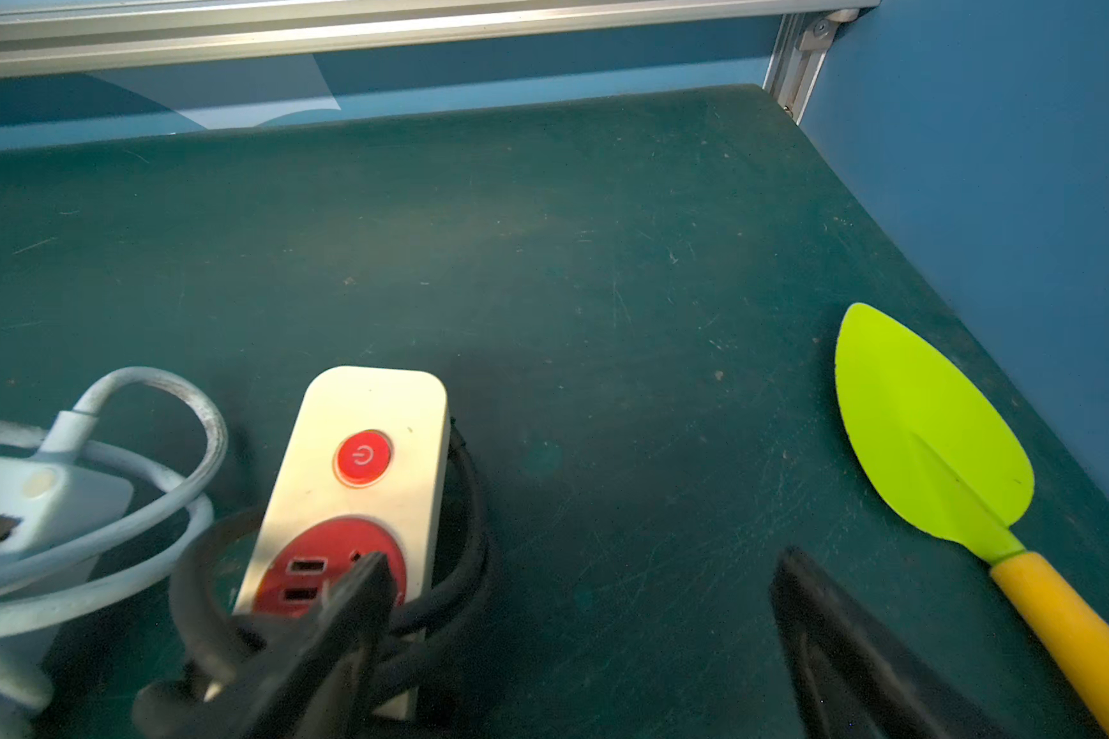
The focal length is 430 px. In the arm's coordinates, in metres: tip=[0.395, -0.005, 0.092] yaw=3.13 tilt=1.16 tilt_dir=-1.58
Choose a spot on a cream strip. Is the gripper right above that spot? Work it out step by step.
Cream strip: at (372, 410)
Where the gripper would land: (576, 640)
Error right in the image ≈ -0.068 m
Error up in the image ≈ 0.052 m
Image right, in the arm's axes = (cos(yaw), sin(yaw)) = (cos(3.13), sin(3.13)) = (-1.000, 0.012)
Image up, in the arm's axes = (-sin(yaw), cos(yaw)) = (-0.012, -1.000)
Move = error right × image right + error up × image up = -0.068 × (-1.000, 0.012) + 0.052 × (-0.012, -1.000) = (0.067, -0.053) m
Target = tip + move = (0.395, -0.005) + (0.067, -0.053) = (0.462, -0.058) m
Distance to move = √(0.067² + (-0.053)²) = 0.085 m
Lined up (within 0.02 m)? 0.085 ≥ 0.02, so no
